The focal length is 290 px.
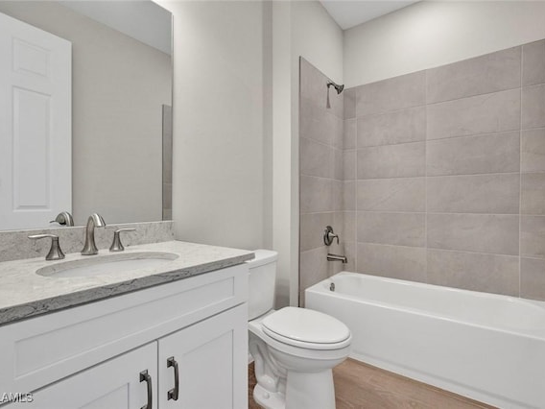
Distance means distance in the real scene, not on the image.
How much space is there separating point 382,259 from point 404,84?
151 centimetres

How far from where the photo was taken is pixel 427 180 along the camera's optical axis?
235 centimetres

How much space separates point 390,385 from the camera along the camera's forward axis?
177 centimetres

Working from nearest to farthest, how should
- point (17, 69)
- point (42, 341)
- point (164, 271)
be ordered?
point (42, 341) < point (164, 271) < point (17, 69)

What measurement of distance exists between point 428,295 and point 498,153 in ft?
3.78

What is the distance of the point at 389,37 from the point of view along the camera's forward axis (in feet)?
8.33

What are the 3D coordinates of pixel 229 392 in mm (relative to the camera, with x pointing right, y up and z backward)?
(-163, -714, -1115)

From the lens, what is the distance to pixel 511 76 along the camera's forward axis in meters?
2.03

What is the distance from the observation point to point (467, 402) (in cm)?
162

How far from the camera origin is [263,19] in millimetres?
2086

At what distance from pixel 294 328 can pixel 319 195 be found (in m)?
1.17

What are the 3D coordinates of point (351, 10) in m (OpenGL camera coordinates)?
(0.67, 1.64, -2.47)

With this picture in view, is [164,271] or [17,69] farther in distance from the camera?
[17,69]

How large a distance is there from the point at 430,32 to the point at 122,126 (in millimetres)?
2423

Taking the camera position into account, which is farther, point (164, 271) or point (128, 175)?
point (128, 175)

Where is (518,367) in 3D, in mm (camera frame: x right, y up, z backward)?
(1276, -844, -1514)

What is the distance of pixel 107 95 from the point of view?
1318 millimetres

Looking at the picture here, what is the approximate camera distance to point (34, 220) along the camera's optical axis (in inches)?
42.8

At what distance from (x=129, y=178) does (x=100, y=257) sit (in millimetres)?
433

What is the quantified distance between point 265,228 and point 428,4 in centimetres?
221

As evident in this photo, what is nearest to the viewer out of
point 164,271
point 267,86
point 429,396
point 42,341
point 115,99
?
point 42,341

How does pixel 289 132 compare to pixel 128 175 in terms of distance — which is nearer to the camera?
pixel 128 175

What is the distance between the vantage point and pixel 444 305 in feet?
7.14
